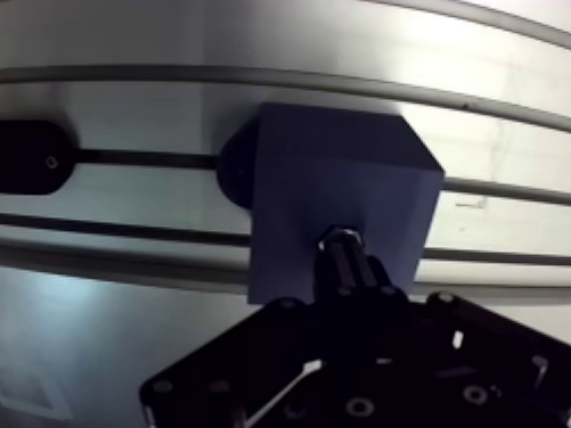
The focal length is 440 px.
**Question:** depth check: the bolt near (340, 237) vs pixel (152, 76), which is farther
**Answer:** pixel (152, 76)

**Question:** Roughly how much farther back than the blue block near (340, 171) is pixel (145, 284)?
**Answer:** 10.3 cm

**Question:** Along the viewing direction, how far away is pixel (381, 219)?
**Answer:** 17.4 cm

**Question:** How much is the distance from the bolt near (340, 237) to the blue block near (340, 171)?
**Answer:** 2.9 cm

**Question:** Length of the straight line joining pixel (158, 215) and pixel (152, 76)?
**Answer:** 8.3 cm

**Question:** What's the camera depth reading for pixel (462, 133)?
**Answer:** 22.8 cm

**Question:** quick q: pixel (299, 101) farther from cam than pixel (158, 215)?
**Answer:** no

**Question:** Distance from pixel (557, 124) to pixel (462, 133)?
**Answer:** 7.0 cm

